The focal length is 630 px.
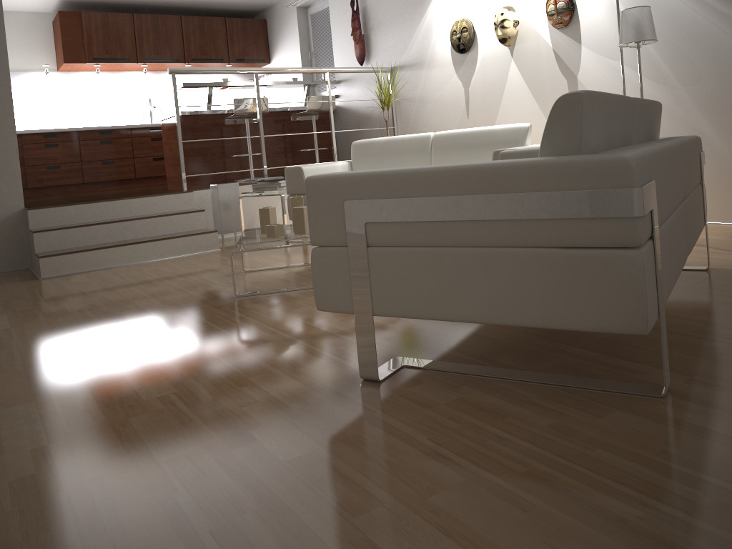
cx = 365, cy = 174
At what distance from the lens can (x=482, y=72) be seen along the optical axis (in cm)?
544

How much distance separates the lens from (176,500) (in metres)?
1.20

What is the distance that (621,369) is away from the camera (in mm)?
1652

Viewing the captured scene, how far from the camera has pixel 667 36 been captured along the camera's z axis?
401 cm

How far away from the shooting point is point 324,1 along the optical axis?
7.84 m

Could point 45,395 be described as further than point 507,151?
No

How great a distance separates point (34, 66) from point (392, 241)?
7789 millimetres

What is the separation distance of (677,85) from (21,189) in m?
4.66

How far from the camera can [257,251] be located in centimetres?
444

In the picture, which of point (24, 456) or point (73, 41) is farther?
point (73, 41)

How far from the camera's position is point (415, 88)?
246 inches

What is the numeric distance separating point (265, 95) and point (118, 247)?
523 cm

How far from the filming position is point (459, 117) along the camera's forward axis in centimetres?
575

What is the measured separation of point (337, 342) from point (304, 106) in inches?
216

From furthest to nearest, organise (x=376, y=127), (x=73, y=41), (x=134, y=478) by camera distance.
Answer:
(x=73, y=41) → (x=376, y=127) → (x=134, y=478)

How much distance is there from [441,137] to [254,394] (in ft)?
10.3

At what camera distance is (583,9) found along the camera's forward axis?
4.52 metres

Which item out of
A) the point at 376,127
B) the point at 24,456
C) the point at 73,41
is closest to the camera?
the point at 24,456

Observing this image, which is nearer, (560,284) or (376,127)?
(560,284)

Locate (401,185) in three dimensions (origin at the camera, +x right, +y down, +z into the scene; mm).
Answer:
(92, 29, 1622)

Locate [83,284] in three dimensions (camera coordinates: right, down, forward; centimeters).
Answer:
(-168, 66, 372)

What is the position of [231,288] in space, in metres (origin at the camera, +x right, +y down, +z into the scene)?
(-0.69, 0.58, 3.21)

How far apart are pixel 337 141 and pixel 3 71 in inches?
151
